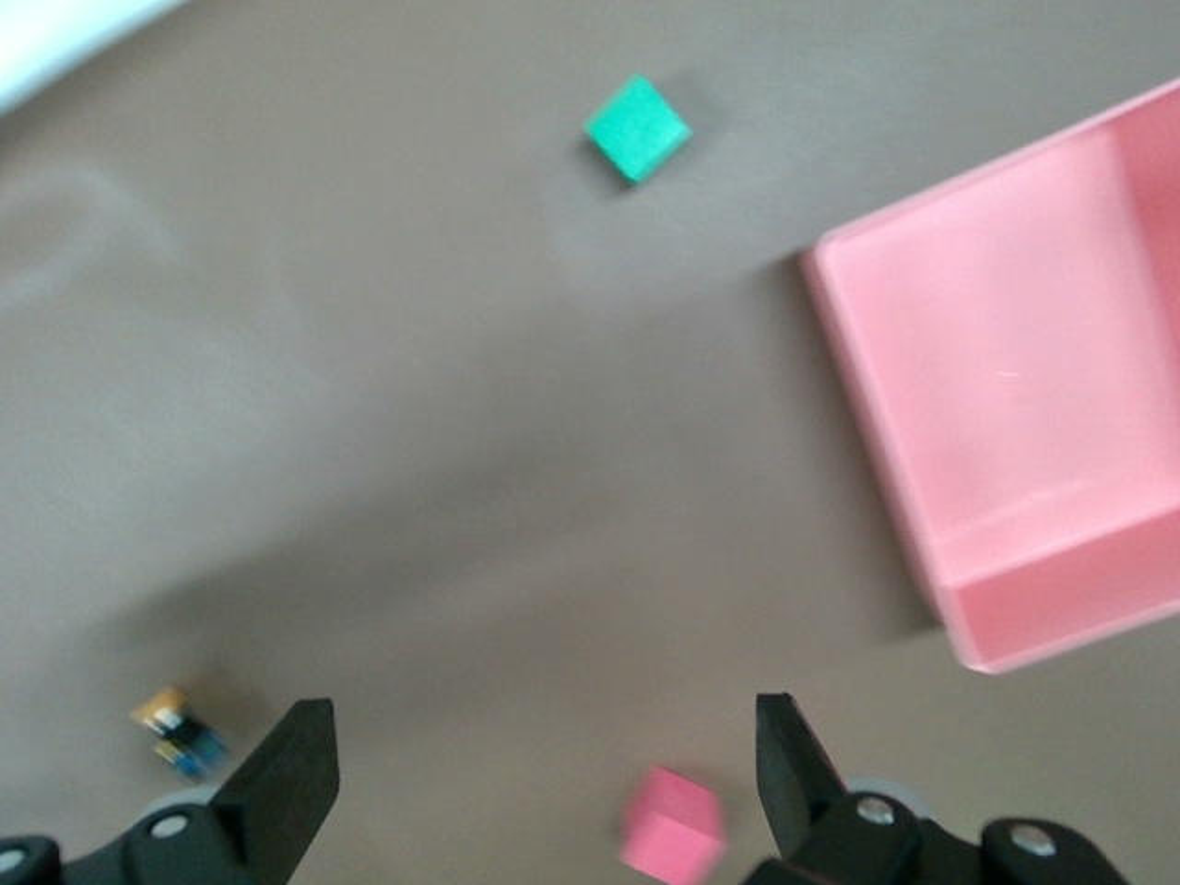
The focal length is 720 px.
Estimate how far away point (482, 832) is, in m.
0.678
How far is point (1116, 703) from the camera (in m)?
0.602
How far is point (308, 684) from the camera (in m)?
0.647
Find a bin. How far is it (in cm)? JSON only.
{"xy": [1033, 424], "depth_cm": 54.8}
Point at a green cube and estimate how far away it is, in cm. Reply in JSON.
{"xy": [640, 126], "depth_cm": 47.4}
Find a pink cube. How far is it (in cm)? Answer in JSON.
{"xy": [668, 823], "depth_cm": 58.2}
